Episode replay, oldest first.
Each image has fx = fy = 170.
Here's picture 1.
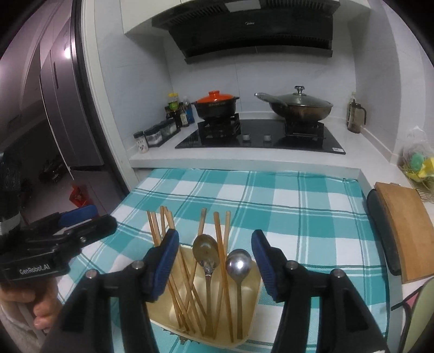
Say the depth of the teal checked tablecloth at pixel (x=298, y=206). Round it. 42 centimeters.
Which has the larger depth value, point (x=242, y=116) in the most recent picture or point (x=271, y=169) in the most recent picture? Point (x=242, y=116) in the most recent picture.
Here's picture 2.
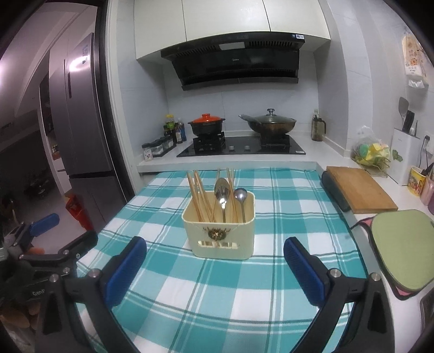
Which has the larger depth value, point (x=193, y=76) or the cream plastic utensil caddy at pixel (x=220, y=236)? Point (x=193, y=76).
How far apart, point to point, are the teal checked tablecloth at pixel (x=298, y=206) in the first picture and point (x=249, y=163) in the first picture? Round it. 23 centimeters.
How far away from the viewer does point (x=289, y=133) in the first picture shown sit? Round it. 68 centimeters.
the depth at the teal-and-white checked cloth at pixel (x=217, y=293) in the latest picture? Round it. 31 centimeters.
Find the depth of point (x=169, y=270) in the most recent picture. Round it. 37 centimeters.
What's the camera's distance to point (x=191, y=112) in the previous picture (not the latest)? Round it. 109 centimeters.
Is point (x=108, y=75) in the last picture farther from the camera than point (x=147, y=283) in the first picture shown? Yes.
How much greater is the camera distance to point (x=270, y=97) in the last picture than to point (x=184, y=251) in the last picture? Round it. 67 centimeters.
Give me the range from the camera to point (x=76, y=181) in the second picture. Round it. 117 centimeters.
